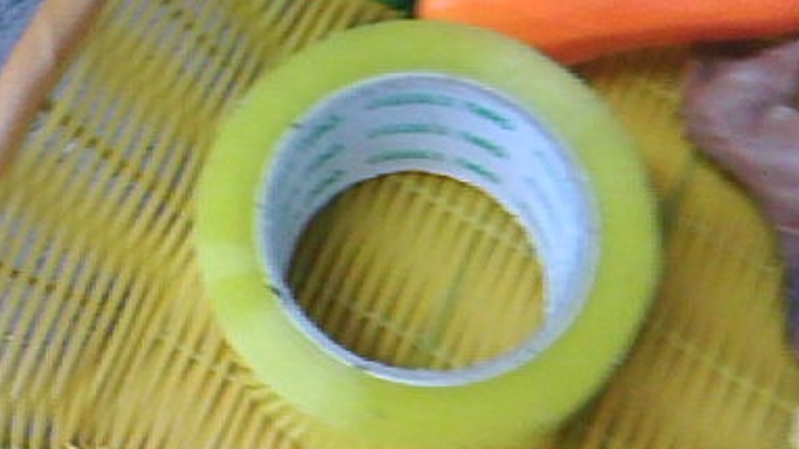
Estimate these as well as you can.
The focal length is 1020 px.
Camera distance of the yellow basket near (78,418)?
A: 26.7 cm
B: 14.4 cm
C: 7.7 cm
A
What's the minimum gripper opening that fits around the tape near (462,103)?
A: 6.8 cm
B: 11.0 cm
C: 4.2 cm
B
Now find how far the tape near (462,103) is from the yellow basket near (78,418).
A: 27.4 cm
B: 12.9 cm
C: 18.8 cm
B
